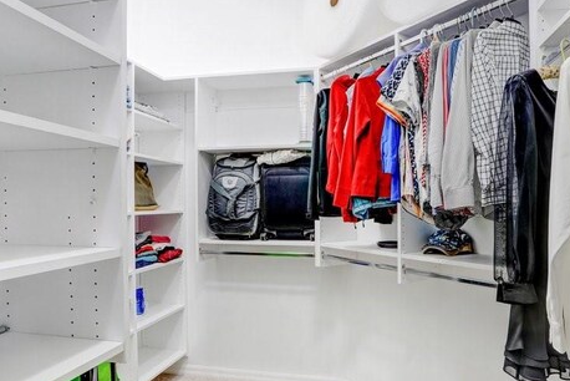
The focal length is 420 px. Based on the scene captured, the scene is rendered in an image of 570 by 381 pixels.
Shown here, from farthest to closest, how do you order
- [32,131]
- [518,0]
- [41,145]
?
[518,0] > [41,145] > [32,131]

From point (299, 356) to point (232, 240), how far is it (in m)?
0.86

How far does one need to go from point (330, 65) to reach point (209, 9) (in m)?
1.04

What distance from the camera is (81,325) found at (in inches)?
48.8

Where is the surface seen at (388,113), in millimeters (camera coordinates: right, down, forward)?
(413, -302, 1634)

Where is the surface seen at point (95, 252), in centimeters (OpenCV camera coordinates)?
(-50, 16, 114)

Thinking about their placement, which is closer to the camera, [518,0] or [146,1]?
[518,0]

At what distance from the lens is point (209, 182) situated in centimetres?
266

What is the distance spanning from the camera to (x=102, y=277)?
123 centimetres

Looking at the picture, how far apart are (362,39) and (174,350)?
87.1 inches

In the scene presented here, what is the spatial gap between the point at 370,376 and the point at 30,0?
7.49 feet

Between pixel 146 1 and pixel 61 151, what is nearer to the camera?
pixel 61 151

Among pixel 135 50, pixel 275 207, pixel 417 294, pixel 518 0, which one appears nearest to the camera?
pixel 518 0

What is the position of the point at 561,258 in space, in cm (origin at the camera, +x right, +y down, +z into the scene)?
(57, 14, 81)

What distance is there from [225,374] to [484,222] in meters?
1.93

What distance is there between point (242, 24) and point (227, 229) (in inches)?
52.4

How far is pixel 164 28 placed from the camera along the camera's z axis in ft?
9.55

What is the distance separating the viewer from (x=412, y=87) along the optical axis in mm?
1535

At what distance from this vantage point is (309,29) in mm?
2297

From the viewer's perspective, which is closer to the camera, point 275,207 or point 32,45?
point 32,45

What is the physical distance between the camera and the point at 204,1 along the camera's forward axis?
9.29ft

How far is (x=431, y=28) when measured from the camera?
1731mm

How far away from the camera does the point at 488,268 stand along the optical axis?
1.43 metres
